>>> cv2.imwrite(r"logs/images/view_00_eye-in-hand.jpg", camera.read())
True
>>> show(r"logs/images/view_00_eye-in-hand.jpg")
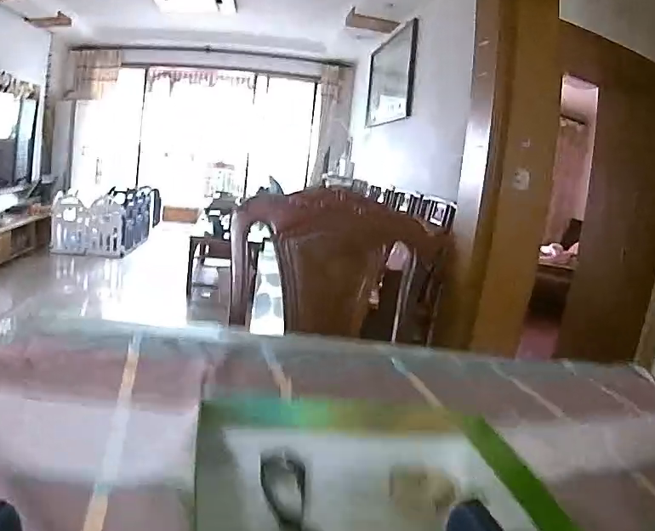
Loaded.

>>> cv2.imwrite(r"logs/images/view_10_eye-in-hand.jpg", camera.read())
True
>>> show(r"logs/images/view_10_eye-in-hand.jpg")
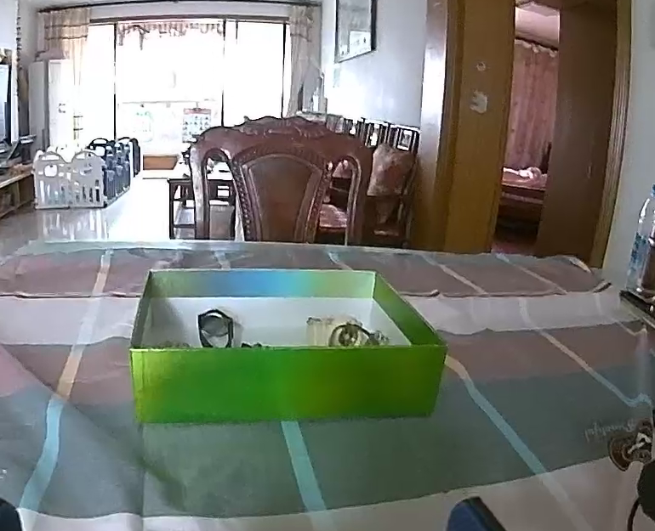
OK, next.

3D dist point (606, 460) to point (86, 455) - 19 in
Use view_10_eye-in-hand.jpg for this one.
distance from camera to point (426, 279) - 35 in
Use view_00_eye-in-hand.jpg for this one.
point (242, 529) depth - 14 in
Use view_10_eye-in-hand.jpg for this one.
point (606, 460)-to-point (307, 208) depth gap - 34 in
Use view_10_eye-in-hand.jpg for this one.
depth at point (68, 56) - 206 in
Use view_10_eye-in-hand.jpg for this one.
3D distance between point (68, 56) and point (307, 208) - 213 in
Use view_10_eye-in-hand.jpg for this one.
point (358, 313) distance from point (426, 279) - 11 in
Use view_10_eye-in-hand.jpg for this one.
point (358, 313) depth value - 25 in
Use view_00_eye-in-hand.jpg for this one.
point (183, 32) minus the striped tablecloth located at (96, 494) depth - 197 in
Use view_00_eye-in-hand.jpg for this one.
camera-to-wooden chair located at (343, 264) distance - 45 in
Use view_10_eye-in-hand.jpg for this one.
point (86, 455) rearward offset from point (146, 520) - 2 in
